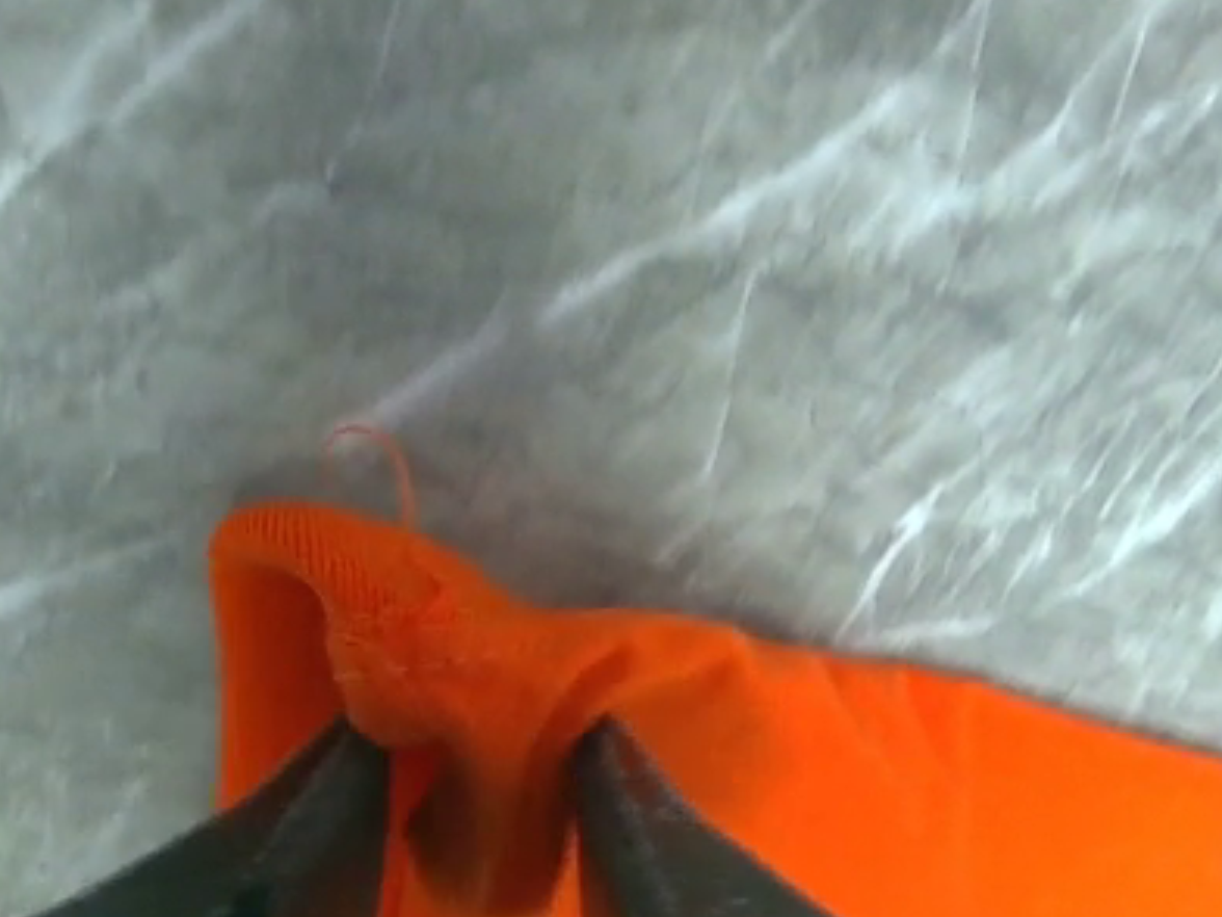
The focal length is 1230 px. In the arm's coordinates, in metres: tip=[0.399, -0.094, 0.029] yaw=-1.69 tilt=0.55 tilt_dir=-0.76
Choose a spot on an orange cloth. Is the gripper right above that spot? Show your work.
Orange cloth: at (986, 831)
Spot straight below the gripper: (480, 736)
Gap right in the picture ≈ 0.094 m
Gap up in the picture ≈ -0.046 m
Picture right, in the arm's axes = (cos(yaw), sin(yaw)) = (cos(-1.69), sin(-1.69)) = (-0.119, -0.993)
Picture up, in the arm's axes = (-sin(yaw), cos(yaw)) = (0.993, -0.119)
Move = gap right × picture right + gap up × picture up = 0.094 × (-0.119, -0.993) + (-0.046) × (0.993, -0.119) = (-0.057, -0.088) m
New position = tip + move = (0.399, -0.094) + (-0.057, -0.088) = (0.342, -0.182) m
Distance to move = √((-0.057)² + (-0.088)²) = 0.105 m
Lined up (within 0.02 m)? 0.105 ≥ 0.02, so no
